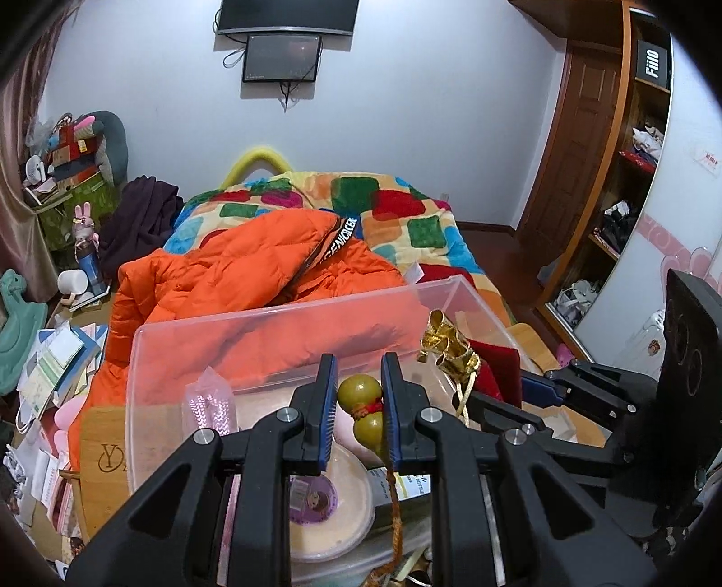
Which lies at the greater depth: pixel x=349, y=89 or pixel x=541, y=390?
Pixel x=349, y=89, I'd say.
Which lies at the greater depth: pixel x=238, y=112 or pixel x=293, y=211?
Pixel x=238, y=112, I'd say.
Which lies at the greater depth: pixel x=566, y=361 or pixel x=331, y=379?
Pixel x=566, y=361, I'd say.
